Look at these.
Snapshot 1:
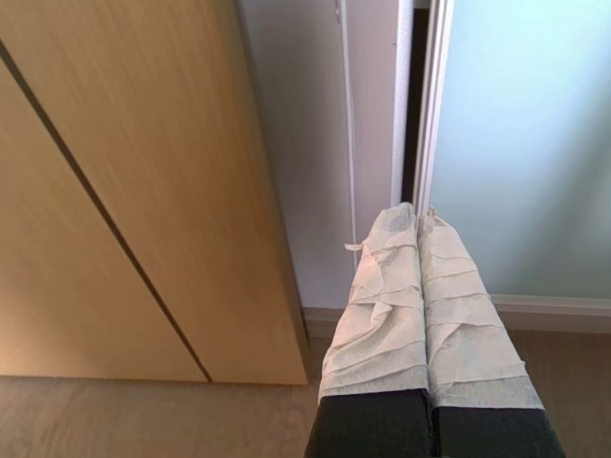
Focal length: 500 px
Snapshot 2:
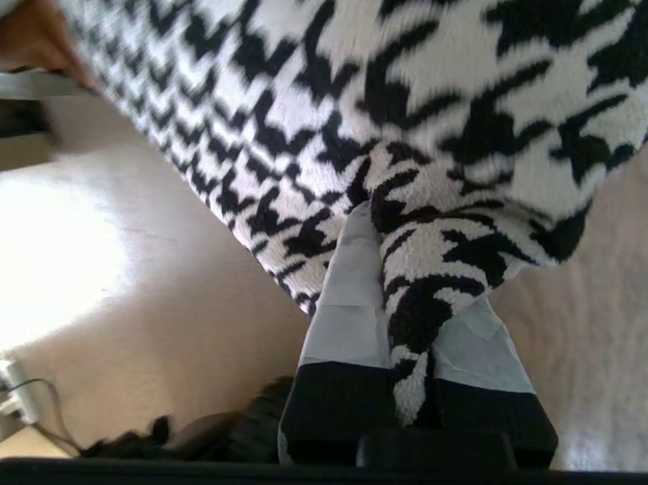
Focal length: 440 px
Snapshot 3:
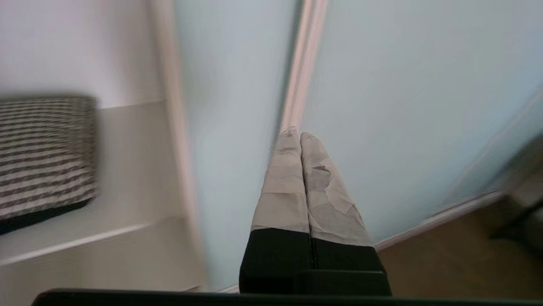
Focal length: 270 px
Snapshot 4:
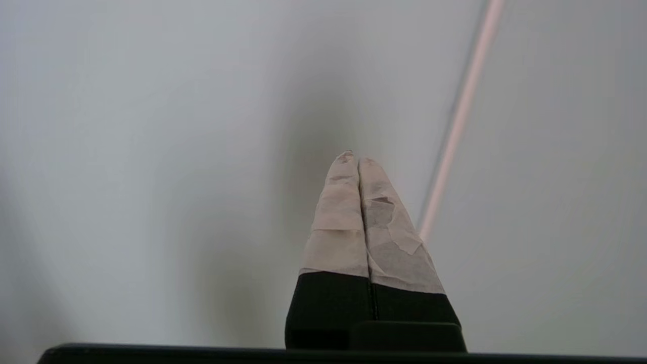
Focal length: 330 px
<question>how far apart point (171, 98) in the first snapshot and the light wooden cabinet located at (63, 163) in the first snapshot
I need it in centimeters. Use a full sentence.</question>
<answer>Point (171, 98) in the first snapshot and the light wooden cabinet located at (63, 163) in the first snapshot are 12.4 centimeters apart.</answer>
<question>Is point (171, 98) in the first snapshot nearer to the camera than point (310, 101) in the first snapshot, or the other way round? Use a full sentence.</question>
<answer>Of point (310, 101) in the first snapshot and point (171, 98) in the first snapshot, the one in front from the camera's view is point (171, 98) in the first snapshot.</answer>
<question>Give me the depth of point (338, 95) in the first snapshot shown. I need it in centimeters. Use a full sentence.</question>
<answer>The depth of point (338, 95) in the first snapshot shown is 48.4 centimeters.</answer>
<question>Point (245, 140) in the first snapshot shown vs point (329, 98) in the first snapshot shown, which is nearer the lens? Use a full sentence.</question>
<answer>When point (245, 140) in the first snapshot shown and point (329, 98) in the first snapshot shown are compared by distance to the camera, the closer is point (245, 140) in the first snapshot shown.</answer>
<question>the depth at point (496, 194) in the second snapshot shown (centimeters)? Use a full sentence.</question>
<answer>Point (496, 194) in the second snapshot shown is at a depth of 11.3 centimeters.</answer>
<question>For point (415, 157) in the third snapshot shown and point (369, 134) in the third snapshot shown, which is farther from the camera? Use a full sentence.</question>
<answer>Comparing how far point (415, 157) in the third snapshot shown and point (369, 134) in the third snapshot shown are from the camera, the farther is point (415, 157) in the third snapshot shown.</answer>
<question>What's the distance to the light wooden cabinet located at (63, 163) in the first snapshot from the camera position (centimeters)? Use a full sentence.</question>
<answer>The camera is separated from the light wooden cabinet located at (63, 163) in the first snapshot by 43.0 centimeters.</answer>
